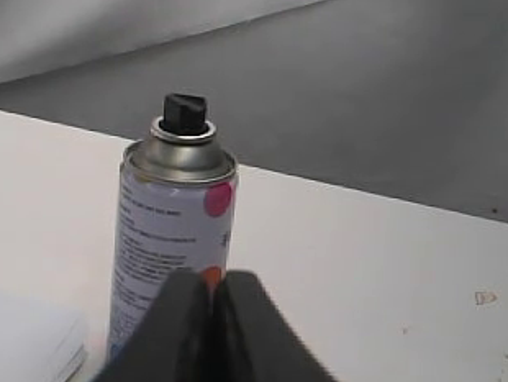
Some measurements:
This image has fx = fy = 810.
**Question:** Quick check: width of the black nozzle? Answer in cm.
**Answer:** 2.1

**Question:** distance camera the black nozzle
Answer in cm.
**Answer:** 39.5

